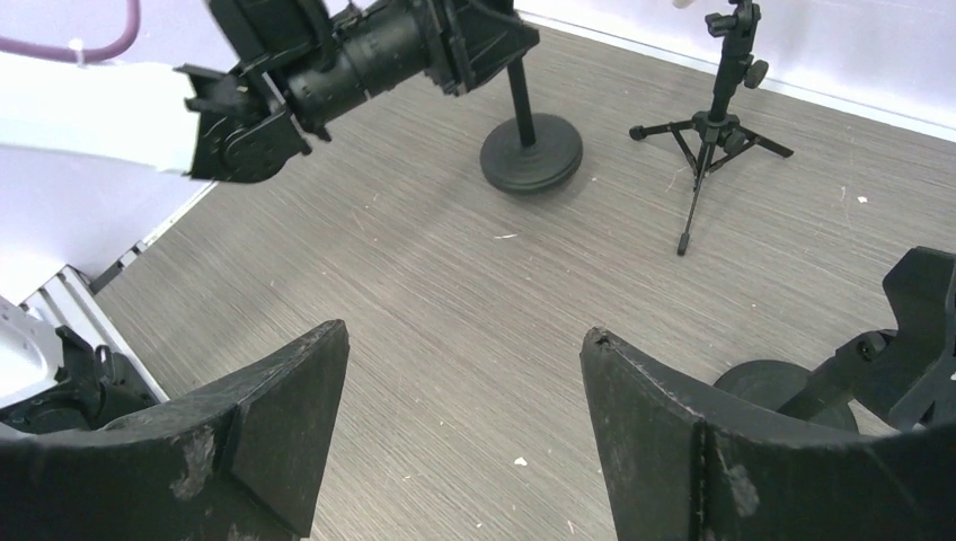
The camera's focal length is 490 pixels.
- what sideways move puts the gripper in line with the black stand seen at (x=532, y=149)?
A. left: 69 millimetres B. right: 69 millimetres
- B
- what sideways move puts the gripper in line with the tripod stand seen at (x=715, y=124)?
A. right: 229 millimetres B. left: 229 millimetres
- A
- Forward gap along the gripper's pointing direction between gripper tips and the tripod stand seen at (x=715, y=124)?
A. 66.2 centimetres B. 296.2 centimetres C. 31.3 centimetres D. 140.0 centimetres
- C
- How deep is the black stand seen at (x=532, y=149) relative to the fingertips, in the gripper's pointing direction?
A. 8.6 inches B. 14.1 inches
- B
